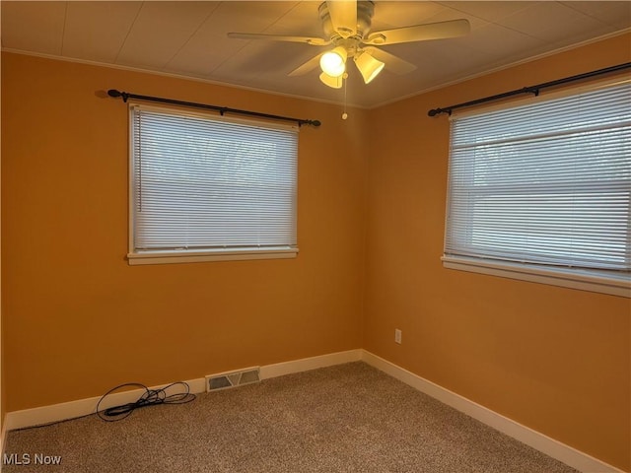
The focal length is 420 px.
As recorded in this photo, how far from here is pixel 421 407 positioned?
9.83 feet

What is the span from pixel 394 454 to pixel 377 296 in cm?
154

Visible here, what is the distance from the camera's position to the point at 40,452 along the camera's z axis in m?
2.35

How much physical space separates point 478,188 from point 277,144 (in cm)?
159

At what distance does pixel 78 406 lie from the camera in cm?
276

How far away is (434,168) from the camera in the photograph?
315cm

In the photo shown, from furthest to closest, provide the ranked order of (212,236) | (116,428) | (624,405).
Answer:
1. (212,236)
2. (116,428)
3. (624,405)

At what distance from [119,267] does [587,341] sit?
115 inches

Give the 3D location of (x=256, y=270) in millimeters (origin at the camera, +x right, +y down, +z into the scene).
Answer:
(-476, 276, 3367)

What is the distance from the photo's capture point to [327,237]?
3.70 metres

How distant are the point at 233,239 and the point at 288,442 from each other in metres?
1.51

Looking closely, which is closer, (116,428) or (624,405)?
(624,405)

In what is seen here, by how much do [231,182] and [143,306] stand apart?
111 cm

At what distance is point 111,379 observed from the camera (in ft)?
9.45

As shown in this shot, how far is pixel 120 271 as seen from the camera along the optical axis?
2861 mm

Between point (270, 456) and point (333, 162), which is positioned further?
point (333, 162)

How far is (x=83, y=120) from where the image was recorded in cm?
269

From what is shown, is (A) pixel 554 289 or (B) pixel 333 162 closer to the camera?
(A) pixel 554 289

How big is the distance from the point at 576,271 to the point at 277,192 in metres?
2.16

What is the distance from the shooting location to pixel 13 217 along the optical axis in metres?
2.52

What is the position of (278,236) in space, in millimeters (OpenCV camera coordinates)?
(-308, 4, 3459)

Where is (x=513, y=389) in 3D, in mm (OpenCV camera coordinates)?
(1256, 974, 2639)

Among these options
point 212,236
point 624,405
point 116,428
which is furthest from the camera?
point 212,236
